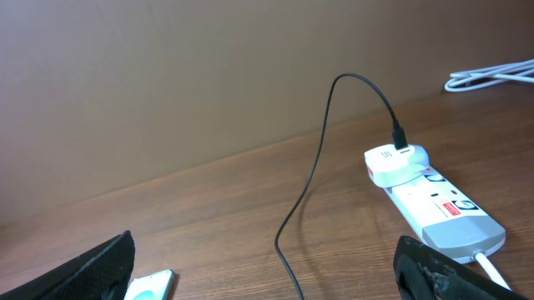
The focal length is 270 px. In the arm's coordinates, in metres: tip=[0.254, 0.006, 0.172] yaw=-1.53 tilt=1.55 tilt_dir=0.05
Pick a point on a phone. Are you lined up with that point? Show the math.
Phone: at (148, 287)
Spot straight below the gripper: below the image
Offset right in the image ≈ -0.224 m
Offset up in the image ≈ 0.165 m
Image right, in the arm's axes = (cos(yaw), sin(yaw)) = (cos(-1.53), sin(-1.53)) = (0.041, -0.999)
Image up, in the arm's axes = (-sin(yaw), cos(yaw)) = (0.999, 0.041)
Move = offset right · image right + offset up · image up = -0.224 · (0.041, -0.999) + 0.165 · (0.999, 0.041) = (0.156, 0.231) m
New position = tip + move = (0.254, 0.006) + (0.156, 0.231) = (0.410, 0.237) m
Length of the move = √(0.156² + 0.231²) = 0.279 m
Lined up (within 0.02 m)? 0.279 ≥ 0.02, so no
